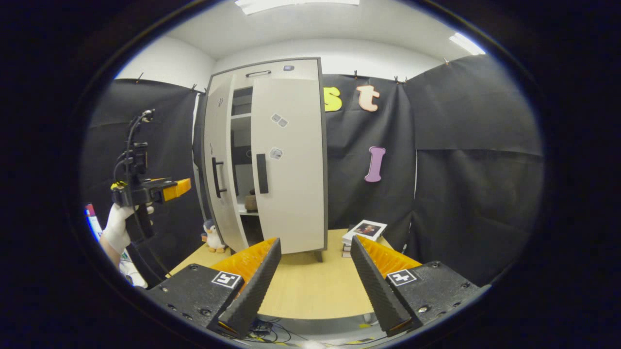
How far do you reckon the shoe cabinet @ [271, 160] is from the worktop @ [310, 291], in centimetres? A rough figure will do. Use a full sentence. Between the shoe cabinet @ [271, 160] and the worktop @ [310, 291], the distance is 61 centimetres.
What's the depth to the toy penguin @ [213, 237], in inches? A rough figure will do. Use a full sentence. The toy penguin @ [213, 237] appears at a camera distance of 26 inches.
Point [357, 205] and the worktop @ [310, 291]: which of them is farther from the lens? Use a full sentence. Comparing point [357, 205] with the worktop @ [310, 291], the object at greater depth is point [357, 205].
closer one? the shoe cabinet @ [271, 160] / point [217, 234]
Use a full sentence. Weighing the shoe cabinet @ [271, 160] against point [217, 234] for camera distance, the nearer is the shoe cabinet @ [271, 160].
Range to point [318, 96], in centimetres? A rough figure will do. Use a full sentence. From the viewpoint of this photo, point [318, 96] is 50 centimetres away.
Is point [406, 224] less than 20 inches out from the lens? No
